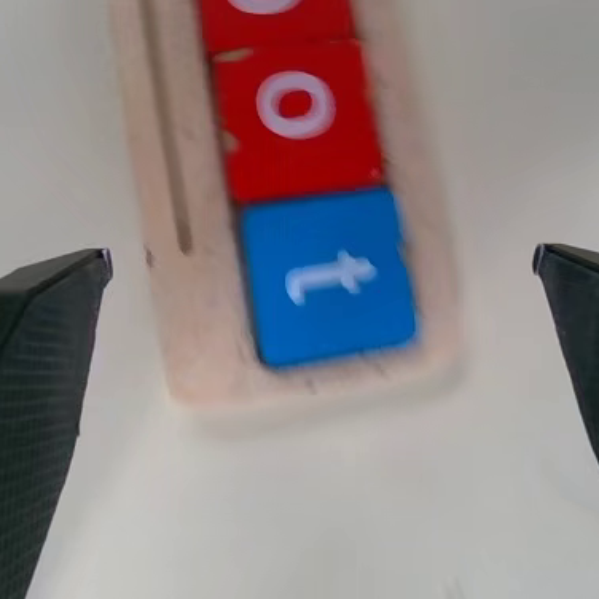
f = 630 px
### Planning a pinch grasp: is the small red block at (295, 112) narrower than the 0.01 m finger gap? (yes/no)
no

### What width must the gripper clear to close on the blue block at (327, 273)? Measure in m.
about 0.031 m

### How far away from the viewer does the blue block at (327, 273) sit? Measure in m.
about 0.125 m

